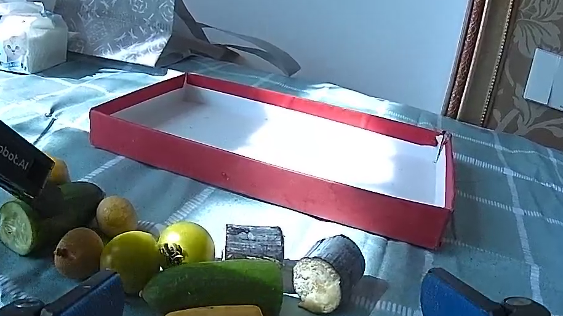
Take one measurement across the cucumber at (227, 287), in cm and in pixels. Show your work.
Real size ≈ 6.9 cm
Edge pixels: (148, 282), (282, 291)
Apparent size = √((282 - 148)² + (291 - 282)²) = 134 px
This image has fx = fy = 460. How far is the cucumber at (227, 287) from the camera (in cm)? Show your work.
Depth = focal length × real size / apparent size = 460 × 6.9 / 134 = 23.7 cm
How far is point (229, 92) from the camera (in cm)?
54.0
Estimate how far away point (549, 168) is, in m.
0.55
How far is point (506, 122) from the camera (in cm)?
72.0
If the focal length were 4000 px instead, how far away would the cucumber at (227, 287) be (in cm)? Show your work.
Depth = focal length × real size / apparent size = 4000 × 6.9 / 134 = 206.0 cm
